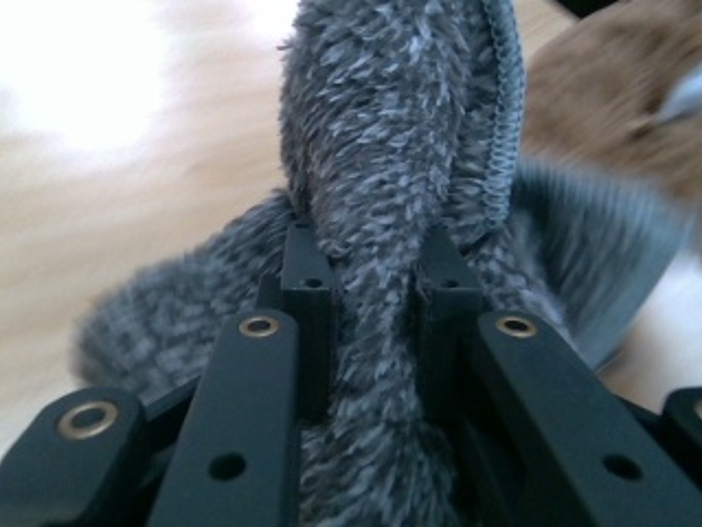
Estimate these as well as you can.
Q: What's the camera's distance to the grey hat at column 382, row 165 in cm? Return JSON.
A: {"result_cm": 9.7}
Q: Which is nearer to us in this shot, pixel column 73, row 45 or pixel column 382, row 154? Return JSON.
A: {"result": "pixel column 382, row 154"}
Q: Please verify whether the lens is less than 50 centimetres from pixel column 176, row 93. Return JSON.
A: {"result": true}
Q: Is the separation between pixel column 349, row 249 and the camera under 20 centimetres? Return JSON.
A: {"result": true}
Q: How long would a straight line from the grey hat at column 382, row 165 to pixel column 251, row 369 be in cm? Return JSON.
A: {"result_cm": 5.1}
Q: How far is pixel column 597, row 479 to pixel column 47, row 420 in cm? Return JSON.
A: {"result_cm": 6.5}
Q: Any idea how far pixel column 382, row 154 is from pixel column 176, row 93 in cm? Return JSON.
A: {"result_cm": 20.4}
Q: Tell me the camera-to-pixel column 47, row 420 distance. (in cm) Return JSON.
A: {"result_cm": 5.9}
